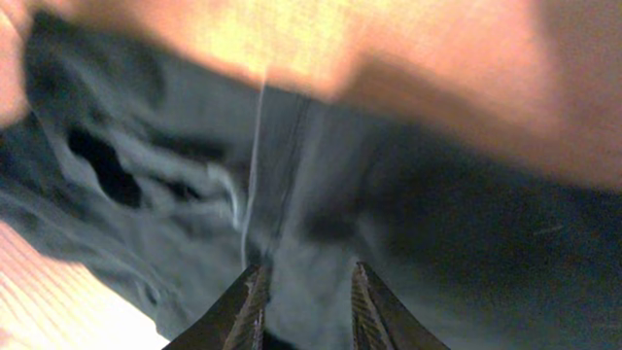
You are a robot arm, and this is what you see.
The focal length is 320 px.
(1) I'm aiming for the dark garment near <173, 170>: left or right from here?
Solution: left
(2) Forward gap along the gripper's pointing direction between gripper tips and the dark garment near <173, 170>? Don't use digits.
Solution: ninety-three millimetres
